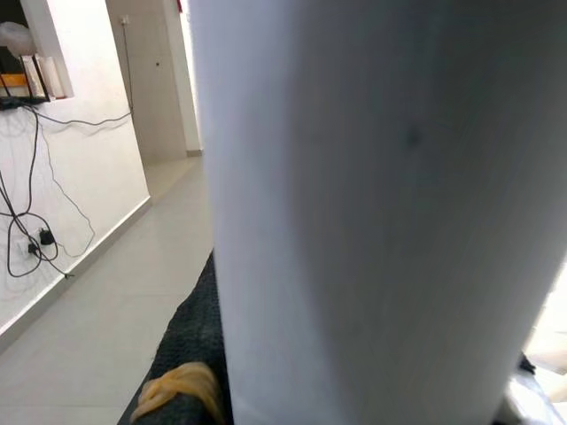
If you stretched a string from the leg at pixel <372, 213> straight to the spot at <368, 136>, how long would it be?
=> 1.0 centimetres
How far is the leg at pixel <372, 213> from me, looking through this camera?
=> 4.8 centimetres
How far is the spot at <368, 136> from me, looking through this camera?
=> 4.5 centimetres
Which one is deeper in the image, the spot at <211, 339> or the spot at <267, 128>?
=> the spot at <211, 339>
Less than 2 centimetres from the camera: is that where the spot at <409, 221> is?
=> no
